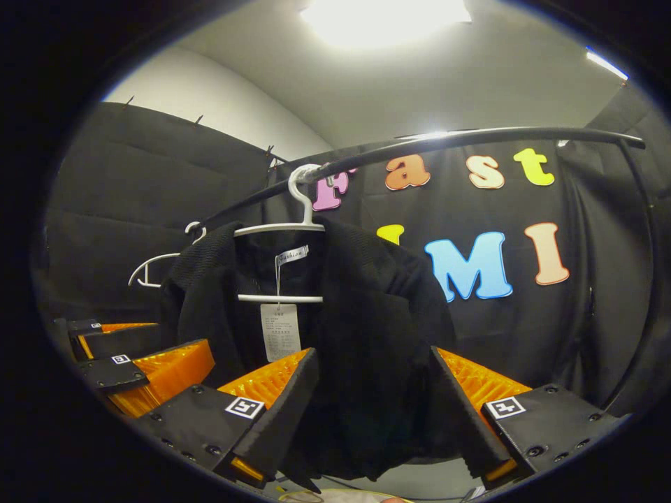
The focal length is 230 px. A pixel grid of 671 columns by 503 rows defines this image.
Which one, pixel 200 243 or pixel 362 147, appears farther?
pixel 362 147

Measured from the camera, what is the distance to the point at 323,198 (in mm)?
1163

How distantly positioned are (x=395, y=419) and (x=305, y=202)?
0.330 metres

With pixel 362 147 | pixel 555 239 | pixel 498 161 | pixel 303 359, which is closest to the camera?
pixel 303 359

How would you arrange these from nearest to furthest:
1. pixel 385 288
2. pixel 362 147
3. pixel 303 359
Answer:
pixel 303 359
pixel 385 288
pixel 362 147

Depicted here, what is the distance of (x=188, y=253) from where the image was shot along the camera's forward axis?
227mm

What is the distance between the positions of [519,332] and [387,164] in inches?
43.28

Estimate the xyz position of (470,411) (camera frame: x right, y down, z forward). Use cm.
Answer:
(5.1, 7.6, 5.6)

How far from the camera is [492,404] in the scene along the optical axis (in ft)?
0.173

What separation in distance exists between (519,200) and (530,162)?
30.6 centimetres

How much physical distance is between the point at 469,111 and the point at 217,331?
301.0cm

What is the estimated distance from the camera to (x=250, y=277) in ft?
0.912

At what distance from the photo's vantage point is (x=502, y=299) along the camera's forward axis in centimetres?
64.7

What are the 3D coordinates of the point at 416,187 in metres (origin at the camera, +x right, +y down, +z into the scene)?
(0.372, -0.346, 0.961)

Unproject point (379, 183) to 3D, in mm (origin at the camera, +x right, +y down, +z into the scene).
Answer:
(209, -390, 1060)

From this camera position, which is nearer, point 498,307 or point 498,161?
point 498,307

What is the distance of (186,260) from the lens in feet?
0.732

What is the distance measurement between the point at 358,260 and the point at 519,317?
0.779m

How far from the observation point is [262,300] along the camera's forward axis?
0.260 metres

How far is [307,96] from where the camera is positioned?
1981mm

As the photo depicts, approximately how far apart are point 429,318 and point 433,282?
0.191 ft

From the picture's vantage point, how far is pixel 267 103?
1.959m

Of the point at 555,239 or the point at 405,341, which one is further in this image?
the point at 555,239
